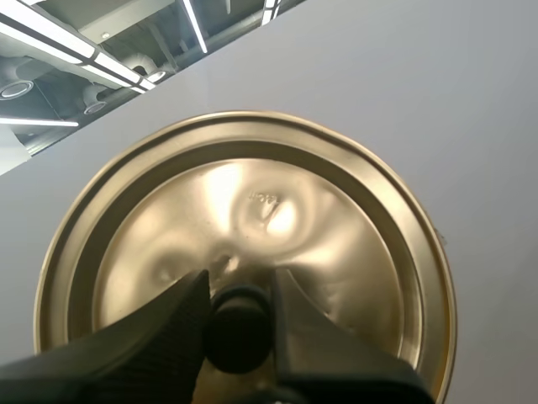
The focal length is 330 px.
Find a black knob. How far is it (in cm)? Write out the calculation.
Position in the image: (238, 332)
Edge pixels: (238, 287), (238, 373)
Size in the image = 373 - 287 = 86 px
True size ≈ 2.9 cm
Distance from the camera = focal length · true size / size in the image = 330 · 2.9 / 86 = 11.1 cm
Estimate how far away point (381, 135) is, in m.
0.34
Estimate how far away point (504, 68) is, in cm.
34.7
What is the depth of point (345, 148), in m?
0.14
